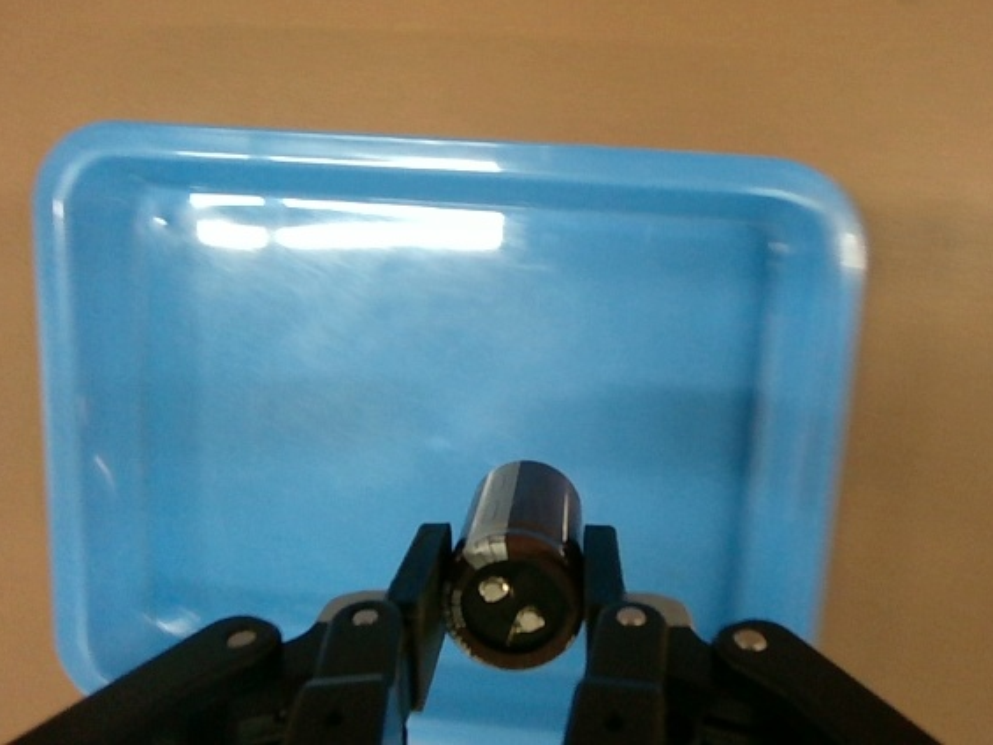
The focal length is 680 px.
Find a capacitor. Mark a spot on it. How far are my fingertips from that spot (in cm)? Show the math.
Where the fingertips would meet: at (514, 588), depth: about 16.4 cm
Capacitor: at (517, 561), depth: about 13.6 cm
Forward = object depth - fingertip depth = 13.6 - 16.4 = -2.8 cm
Right of the fingertips: about 0.2 cm
Down from the fingertips: about -1.6 cm
Total distance = sqrt(forward^2 + right^2 + down^2) = sqrt((-2.8)^2 + 0.2^2 + (-1.6)^2) = 3.2 cm
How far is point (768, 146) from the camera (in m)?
0.284
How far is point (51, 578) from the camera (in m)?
0.297
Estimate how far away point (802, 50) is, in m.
0.278
